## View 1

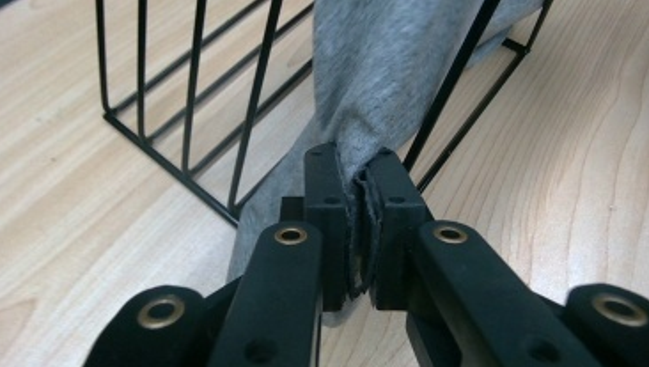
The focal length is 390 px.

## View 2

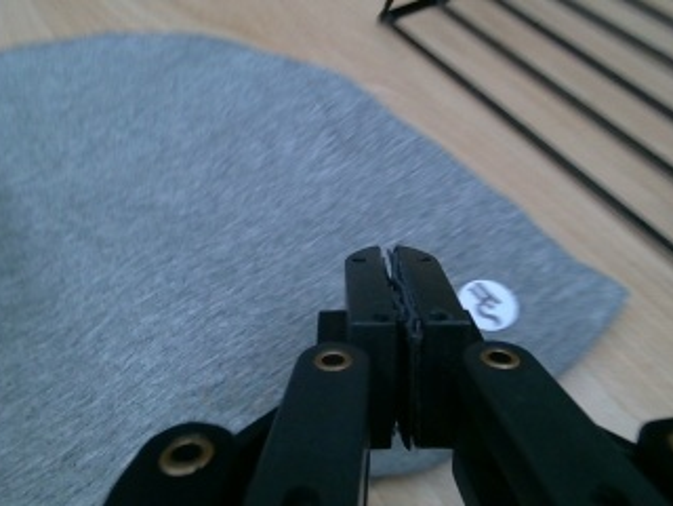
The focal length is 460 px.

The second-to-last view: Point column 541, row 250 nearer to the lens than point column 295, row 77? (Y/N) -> Y.
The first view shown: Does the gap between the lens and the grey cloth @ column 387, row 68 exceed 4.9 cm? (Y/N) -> Y.
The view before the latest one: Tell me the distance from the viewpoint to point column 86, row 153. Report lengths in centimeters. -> 20.0
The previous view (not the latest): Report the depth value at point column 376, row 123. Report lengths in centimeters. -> 10.9
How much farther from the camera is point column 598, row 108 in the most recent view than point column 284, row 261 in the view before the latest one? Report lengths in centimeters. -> 12.6
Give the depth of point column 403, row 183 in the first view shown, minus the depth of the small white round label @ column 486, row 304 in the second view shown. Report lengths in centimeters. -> -5.0
